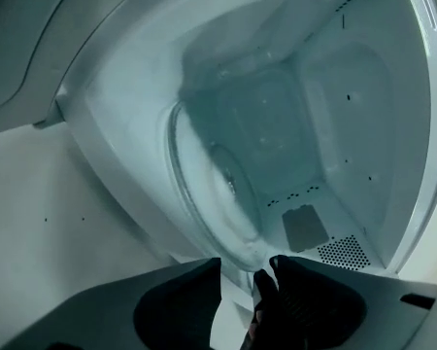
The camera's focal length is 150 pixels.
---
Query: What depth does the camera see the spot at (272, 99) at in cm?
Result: Approximately 26.1 cm
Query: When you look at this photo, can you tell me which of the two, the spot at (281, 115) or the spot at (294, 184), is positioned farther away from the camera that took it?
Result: The spot at (294, 184)
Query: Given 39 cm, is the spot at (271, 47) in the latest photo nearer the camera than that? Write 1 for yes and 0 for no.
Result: 1
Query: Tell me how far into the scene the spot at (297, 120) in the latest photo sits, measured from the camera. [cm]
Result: Approximately 26.7 cm
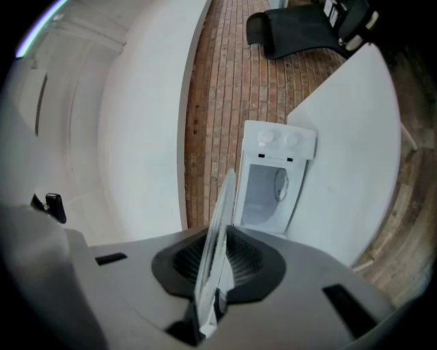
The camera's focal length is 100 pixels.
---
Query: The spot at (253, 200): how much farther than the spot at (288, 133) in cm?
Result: Approximately 37.1 cm
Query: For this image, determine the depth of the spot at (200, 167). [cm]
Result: Approximately 77.3 cm
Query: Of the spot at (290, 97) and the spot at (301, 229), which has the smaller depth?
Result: The spot at (301, 229)
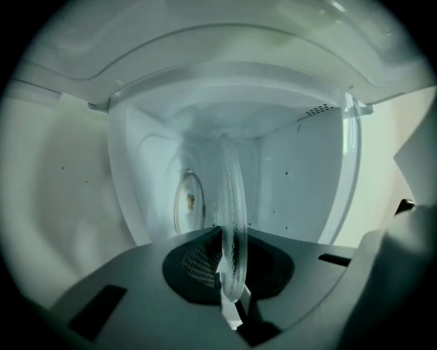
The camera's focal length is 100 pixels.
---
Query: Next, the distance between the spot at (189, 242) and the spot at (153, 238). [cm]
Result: Approximately 8.9 cm
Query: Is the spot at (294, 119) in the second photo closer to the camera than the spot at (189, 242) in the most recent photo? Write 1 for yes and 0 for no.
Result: 0
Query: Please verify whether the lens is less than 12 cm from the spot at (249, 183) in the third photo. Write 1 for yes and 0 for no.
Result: 0
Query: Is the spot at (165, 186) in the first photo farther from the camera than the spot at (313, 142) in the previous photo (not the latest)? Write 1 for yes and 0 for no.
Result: 0
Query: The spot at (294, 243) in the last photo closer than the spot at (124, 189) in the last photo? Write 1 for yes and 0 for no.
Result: 1
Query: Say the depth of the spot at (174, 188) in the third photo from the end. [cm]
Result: Approximately 12.1 cm
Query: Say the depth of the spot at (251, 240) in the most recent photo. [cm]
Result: Approximately 7.3 cm
